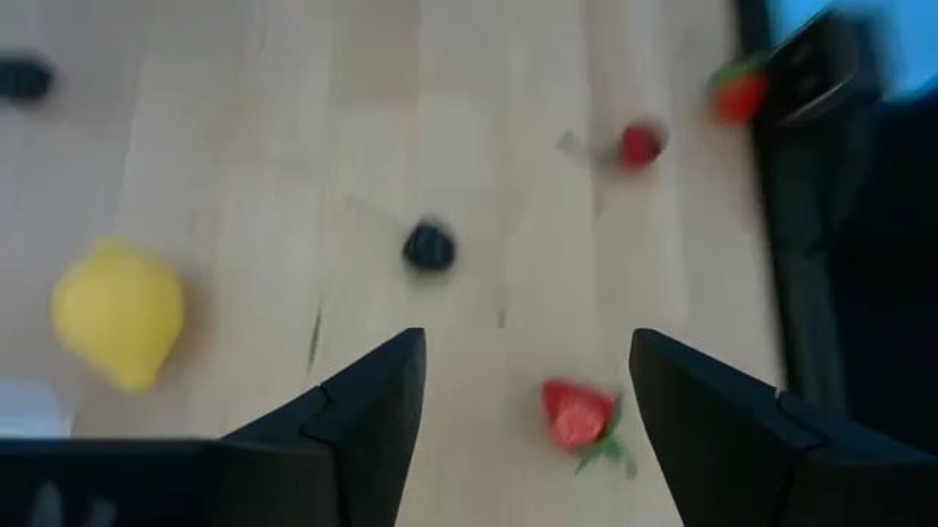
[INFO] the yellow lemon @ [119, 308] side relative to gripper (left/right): left
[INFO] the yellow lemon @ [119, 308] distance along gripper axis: 6.2cm
